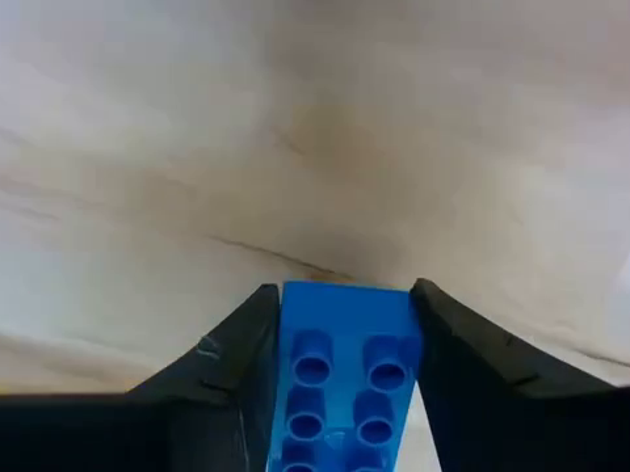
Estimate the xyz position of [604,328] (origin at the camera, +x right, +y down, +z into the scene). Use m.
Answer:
(0.093, 0.030, 0.137)

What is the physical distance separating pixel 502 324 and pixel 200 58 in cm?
11.8

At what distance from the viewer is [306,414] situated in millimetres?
95

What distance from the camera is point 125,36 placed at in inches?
4.16

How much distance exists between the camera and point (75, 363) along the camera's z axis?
0.136m

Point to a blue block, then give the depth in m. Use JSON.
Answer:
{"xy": [335, 376], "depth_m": 0.097}

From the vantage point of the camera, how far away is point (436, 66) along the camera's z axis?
0.360ft

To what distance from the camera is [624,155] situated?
0.119m

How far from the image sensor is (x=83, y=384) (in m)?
0.139

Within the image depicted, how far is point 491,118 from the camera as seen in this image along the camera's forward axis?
0.376 feet

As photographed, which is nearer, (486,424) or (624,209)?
(486,424)

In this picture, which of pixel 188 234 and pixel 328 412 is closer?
pixel 328 412

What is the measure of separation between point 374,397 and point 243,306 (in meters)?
0.037

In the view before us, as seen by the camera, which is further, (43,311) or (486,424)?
(43,311)

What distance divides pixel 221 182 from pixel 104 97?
37mm

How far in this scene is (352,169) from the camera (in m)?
0.118

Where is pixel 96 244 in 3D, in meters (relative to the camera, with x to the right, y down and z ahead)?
(-0.064, 0.002, 0.123)

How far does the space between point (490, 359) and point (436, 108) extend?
0.232 feet
